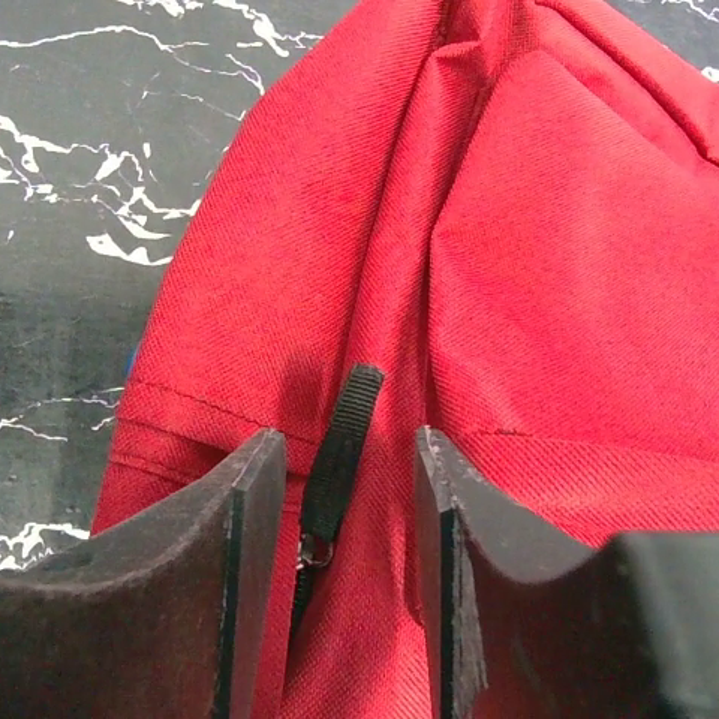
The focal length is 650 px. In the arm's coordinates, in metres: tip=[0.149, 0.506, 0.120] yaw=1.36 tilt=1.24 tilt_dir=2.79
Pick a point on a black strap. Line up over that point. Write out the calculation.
Black strap: pixel (333, 475)
Going straight down, the gripper lands at: (330, 452)
Offset right in the picture ≈ 0.002 m
Offset up in the picture ≈ -0.005 m
Picture right, in the arm's axes = (cos(yaw), sin(yaw)) = (cos(1.36), sin(1.36)) = (0.209, 0.978)
Picture up, in the arm's axes = (-sin(yaw), cos(yaw)) = (-0.978, 0.209)
Move = offset right · picture right + offset up · picture up = 0.002 · (0.209, 0.978) + (-0.005) · (-0.978, 0.209) = (0.005, 0.001) m
New position = tip + move = (0.149, 0.506) + (0.005, 0.001) = (0.154, 0.507) m
Distance to move = √(0.005² + 0.001²) = 0.005 m
Lined up to begin with (within 0.02 m)? 0.005 < 0.02, so yes
